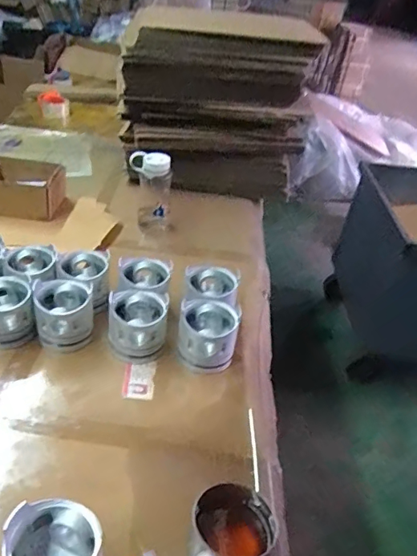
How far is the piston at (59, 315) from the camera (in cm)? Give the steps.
Edges: (63, 279), (63, 350)
True size ≈ 13.5 cm
Apparent size = 350 − 279 = 71 px
Focal length ≈ 480 px
Distance = focal length × true size ÷ apparent size = 480 × 13.5 ÷ 71 = 91.3 cm
